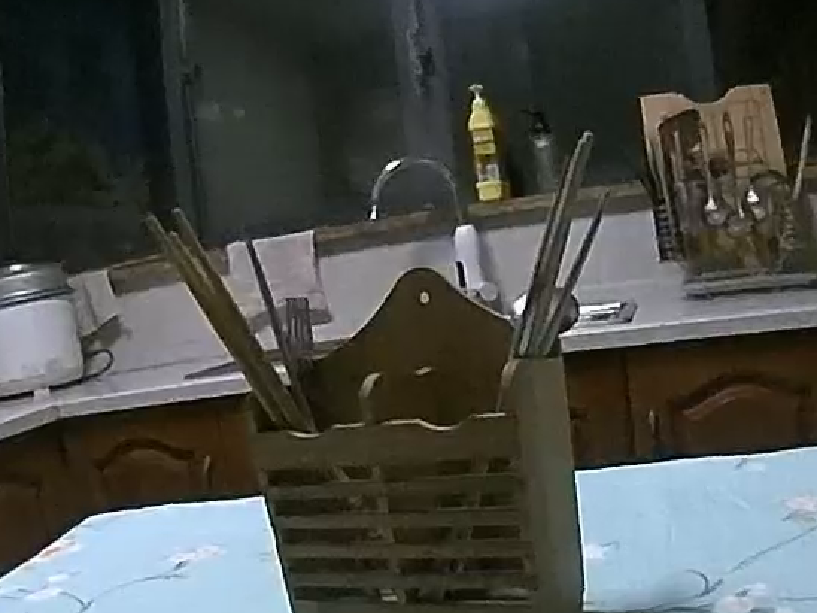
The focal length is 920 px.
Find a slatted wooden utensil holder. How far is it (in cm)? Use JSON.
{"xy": [428, 519], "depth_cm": 43.2}
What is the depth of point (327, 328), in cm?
207.3
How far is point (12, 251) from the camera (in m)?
2.31
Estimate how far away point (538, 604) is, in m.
0.42
